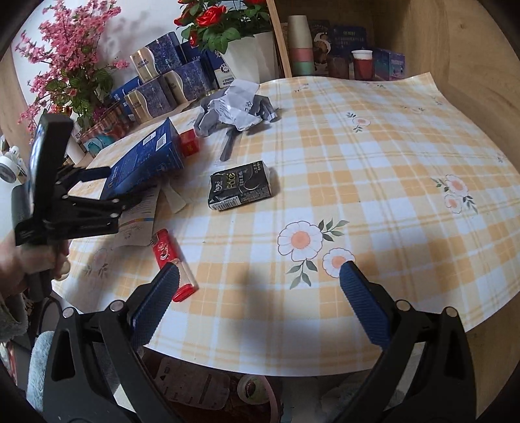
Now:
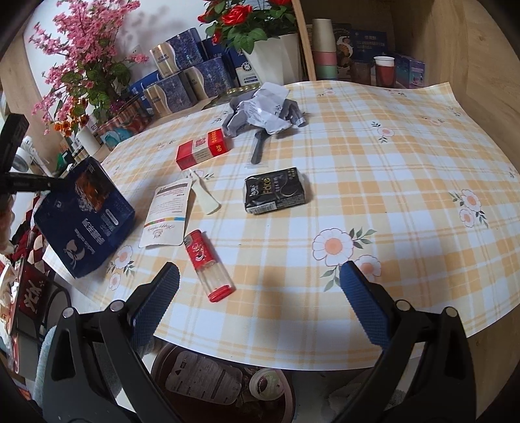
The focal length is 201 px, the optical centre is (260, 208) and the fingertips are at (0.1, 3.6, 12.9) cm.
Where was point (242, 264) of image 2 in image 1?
[205, 262]
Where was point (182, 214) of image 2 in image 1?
[151, 215]
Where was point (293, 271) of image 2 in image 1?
[257, 268]
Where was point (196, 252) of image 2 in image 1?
[160, 251]
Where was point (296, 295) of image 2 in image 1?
[260, 293]
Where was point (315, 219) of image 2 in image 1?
[281, 213]
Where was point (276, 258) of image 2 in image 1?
[239, 254]
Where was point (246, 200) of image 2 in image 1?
[209, 196]
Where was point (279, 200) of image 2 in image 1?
[242, 194]
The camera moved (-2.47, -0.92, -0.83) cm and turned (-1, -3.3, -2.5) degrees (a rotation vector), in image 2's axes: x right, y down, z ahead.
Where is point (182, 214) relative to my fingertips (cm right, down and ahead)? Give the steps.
In image 1: (151, 215)
Lens distortion: too large to triangulate
Depth ≈ 24.0 cm
Right of the camera ≈ -9.7 cm
Down from the camera ≈ 0.8 cm
Offset = (right, down, depth) - fingertips = (-9.7, 0.8, 24.0) - (0.1, 3.6, 12.9) = (-9.8, -2.8, 11.1) cm
If I closed now, would that point be between the fingertips? no
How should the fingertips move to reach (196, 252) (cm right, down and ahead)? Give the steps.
In image 1: (160, 251)
Lens distortion: too large to triangulate
Depth ≈ 19.4 cm
Right of the camera ≈ -6.5 cm
Down from the camera ≈ 4.4 cm
Offset = (right, down, depth) - fingertips = (-6.5, 4.4, 19.4) - (0.1, 3.6, 12.9) = (-6.6, 0.8, 6.5) cm
If I closed now, would that point be between the fingertips? no
